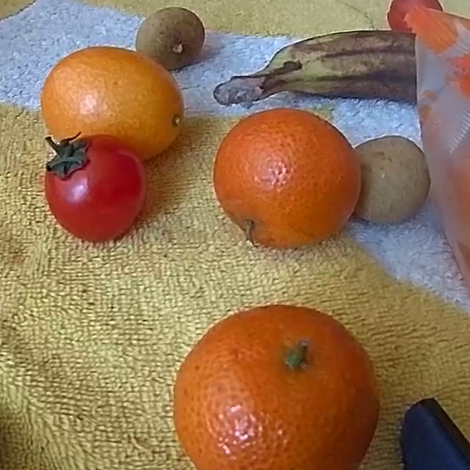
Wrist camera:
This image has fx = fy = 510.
A guess about which side of the tomato @ column 94, row 186 the banana @ column 329, row 69 is on turned out incorrect. Which side was guessed, right or left?
left

Which side of the tomato @ column 94, row 186, left or right from the camera's view, is farther from the banana @ column 329, row 69 for a hand to reach in?
left

If each object's y is its pixel distance from the top edge of the image, which is nearer zero, the tomato @ column 94, row 186 or the banana @ column 329, row 69?
the banana

